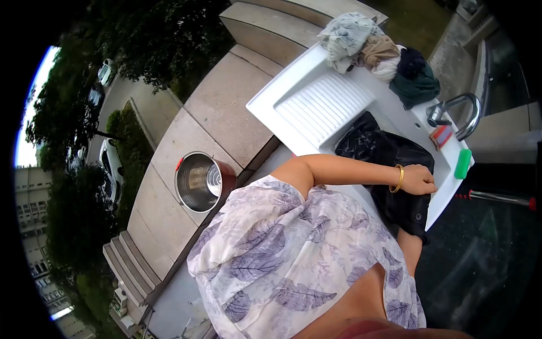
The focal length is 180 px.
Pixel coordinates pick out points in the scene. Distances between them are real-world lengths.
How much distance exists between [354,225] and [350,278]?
9.6cm

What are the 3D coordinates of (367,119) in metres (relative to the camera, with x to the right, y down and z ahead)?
(0.312, -0.227, 0.558)

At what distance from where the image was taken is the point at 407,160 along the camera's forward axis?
40.1cm

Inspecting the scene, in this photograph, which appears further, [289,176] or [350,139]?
[350,139]

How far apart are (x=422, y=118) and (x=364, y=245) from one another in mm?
491

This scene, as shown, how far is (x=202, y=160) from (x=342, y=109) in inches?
43.06

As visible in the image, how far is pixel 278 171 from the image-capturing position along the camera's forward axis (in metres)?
0.312

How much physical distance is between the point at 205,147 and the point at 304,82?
92.9 cm

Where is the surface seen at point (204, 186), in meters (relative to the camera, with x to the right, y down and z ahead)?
(-0.564, 0.036, 1.166)

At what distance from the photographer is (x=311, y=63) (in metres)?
0.469

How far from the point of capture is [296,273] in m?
0.147

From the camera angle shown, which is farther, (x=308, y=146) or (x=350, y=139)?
(x=350, y=139)

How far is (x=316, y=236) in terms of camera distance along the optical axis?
0.180m

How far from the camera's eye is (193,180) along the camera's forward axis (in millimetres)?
1235

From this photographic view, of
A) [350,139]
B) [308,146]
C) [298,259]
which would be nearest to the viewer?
[298,259]

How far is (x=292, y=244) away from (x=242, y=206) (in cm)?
6.7

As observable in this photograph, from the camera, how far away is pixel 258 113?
0.500 metres

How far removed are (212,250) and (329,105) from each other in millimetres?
530

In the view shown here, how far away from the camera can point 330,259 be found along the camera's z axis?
0.558 ft

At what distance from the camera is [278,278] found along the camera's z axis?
145 mm

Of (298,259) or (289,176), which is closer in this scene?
(298,259)

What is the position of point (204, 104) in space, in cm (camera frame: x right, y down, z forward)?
(-61.2, -59.8, 117.5)

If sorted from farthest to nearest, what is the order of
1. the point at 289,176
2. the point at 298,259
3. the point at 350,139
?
the point at 350,139
the point at 289,176
the point at 298,259
